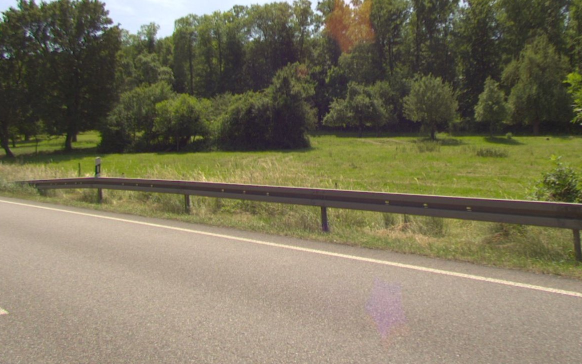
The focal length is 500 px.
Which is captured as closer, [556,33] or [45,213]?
[45,213]

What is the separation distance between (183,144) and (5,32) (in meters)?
25.3

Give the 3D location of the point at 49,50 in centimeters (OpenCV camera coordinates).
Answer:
(-2910, -1540, 6018)

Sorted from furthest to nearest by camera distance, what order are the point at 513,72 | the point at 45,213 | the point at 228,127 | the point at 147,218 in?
the point at 513,72, the point at 228,127, the point at 45,213, the point at 147,218

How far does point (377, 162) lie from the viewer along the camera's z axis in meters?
35.4

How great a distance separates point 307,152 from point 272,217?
36945mm

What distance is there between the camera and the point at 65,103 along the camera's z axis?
5605 centimetres

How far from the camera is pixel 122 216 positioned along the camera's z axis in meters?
11.4

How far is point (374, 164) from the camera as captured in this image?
3481 centimetres

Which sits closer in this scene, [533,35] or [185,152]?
[185,152]

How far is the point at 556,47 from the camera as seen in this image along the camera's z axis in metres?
76.7

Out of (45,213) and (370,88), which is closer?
(45,213)

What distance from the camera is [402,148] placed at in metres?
51.0

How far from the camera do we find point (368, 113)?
7042 centimetres

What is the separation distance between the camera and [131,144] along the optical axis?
55.8m

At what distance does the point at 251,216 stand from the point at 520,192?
1623cm

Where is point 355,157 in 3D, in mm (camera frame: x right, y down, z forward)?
(5496, -2079, 42019)

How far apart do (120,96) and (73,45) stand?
8028mm

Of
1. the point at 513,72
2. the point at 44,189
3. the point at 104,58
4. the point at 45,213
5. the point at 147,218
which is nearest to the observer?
the point at 147,218

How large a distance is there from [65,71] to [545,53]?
59.7 m

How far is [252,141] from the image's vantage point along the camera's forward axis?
5184cm

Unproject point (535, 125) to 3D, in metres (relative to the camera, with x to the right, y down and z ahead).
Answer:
(33.90, -7.55, 67.36)

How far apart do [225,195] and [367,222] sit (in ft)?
9.74
